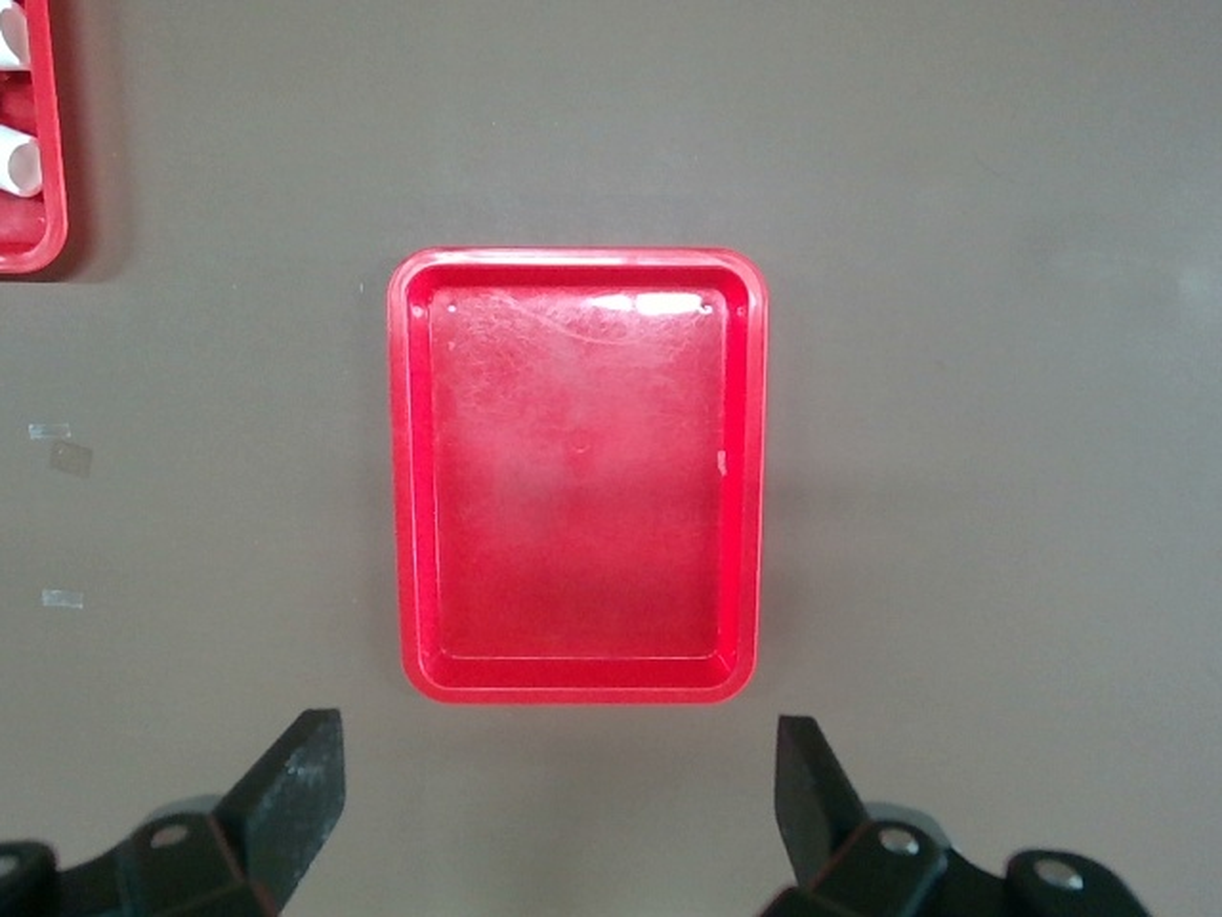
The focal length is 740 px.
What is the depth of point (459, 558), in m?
0.567
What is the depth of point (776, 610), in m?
0.575
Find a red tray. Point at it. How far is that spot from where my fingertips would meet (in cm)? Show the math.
Where the fingertips would meet: pixel (567, 730), depth ≈ 16.4 cm
Red tray: pixel (579, 386), depth ≈ 54.9 cm
Forward = object depth - fingertip depth = 54.9 - 16.4 = 38.5 cm
Right of the fingertips ≈ -1.6 cm
Down from the fingertips ≈ -11.5 cm
Total distance = √(forward² + right² + down²) = √(38.5² + (-1.6)² + (-11.5)²) = 40.2 cm
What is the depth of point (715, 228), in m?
0.533
